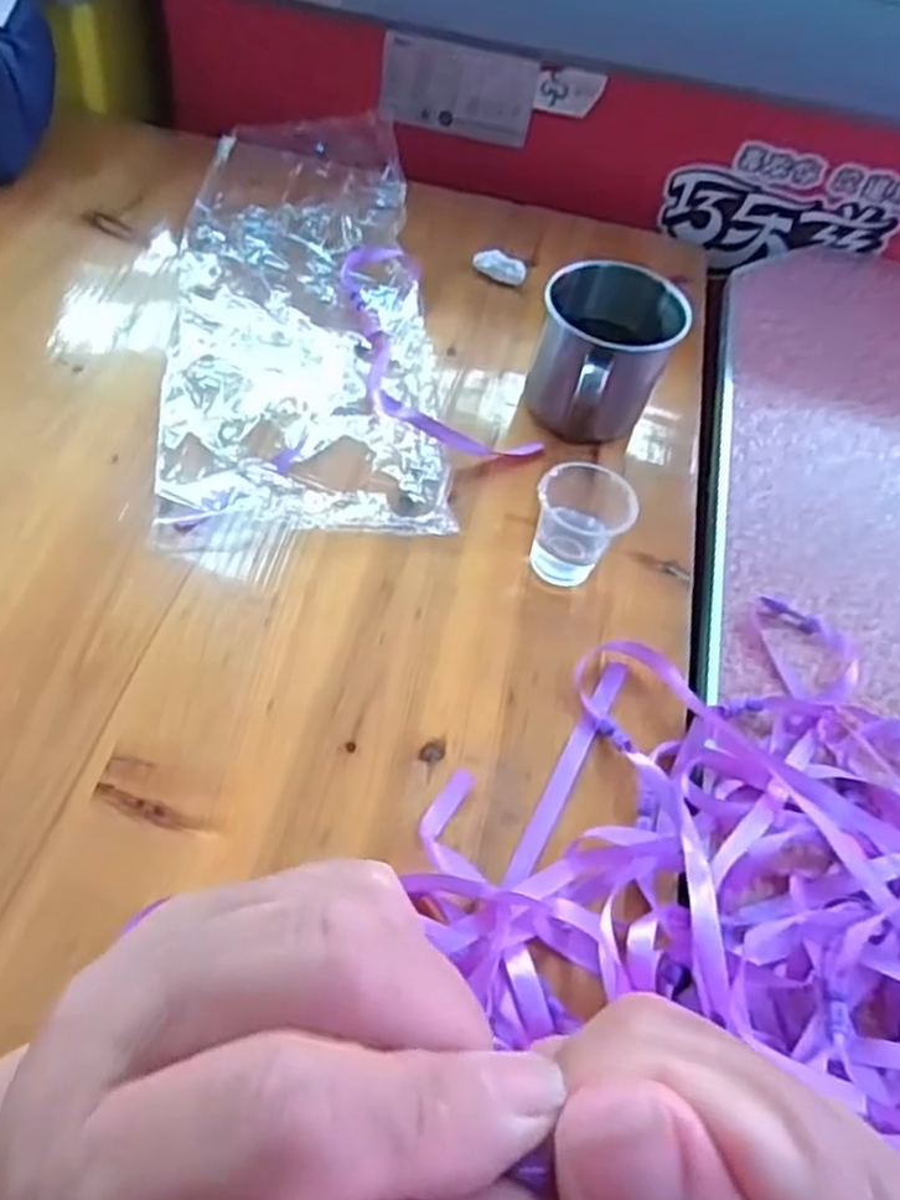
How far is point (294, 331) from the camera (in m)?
0.54
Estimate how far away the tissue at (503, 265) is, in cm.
62.5
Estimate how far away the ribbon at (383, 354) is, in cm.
55.5
